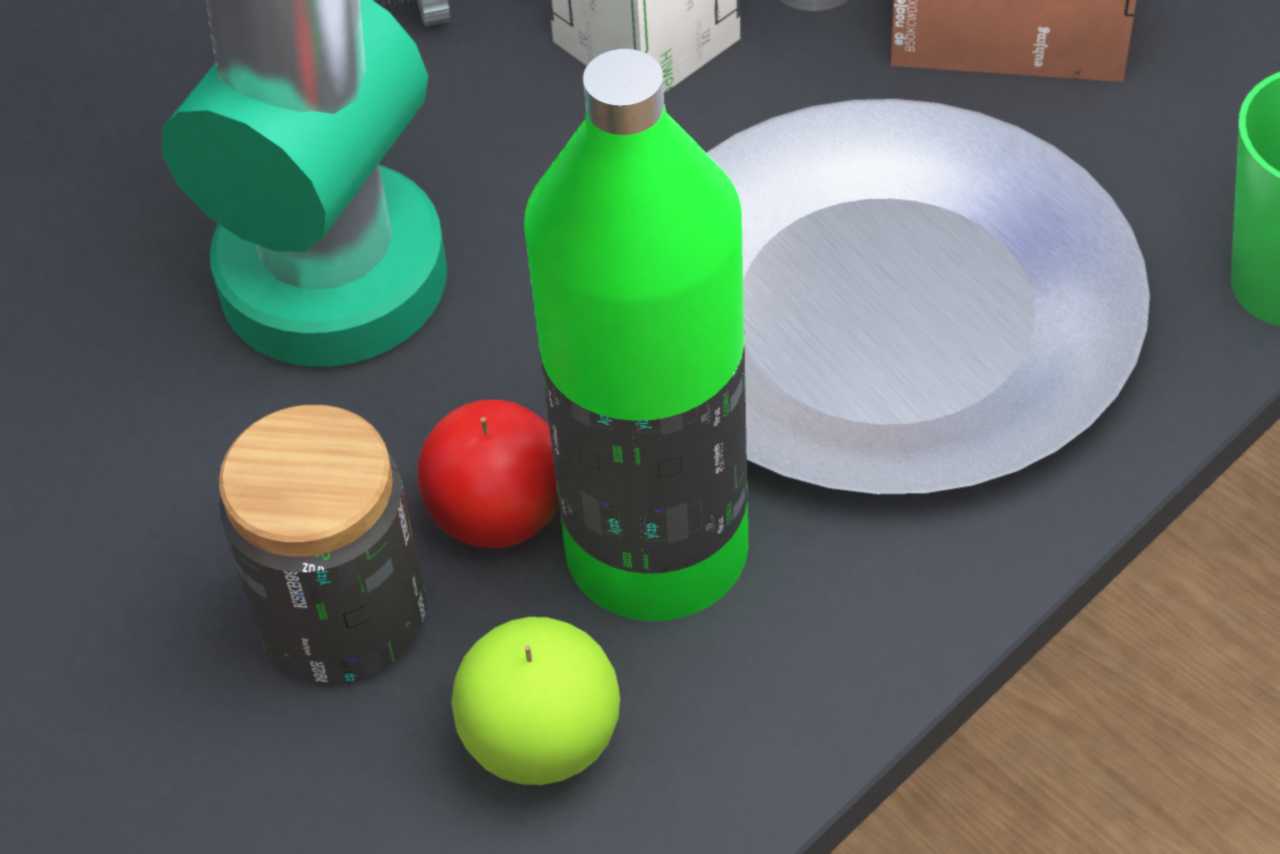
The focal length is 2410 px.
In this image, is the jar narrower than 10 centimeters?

yep

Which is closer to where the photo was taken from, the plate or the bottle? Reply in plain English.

I'd say the bottle.

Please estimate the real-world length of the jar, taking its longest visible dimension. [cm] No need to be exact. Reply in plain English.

Maybe 13 centimeters.

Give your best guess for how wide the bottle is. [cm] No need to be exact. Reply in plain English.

I'd put it at 9 centimeters.

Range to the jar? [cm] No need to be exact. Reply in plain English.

Approximately 103 centimeters.

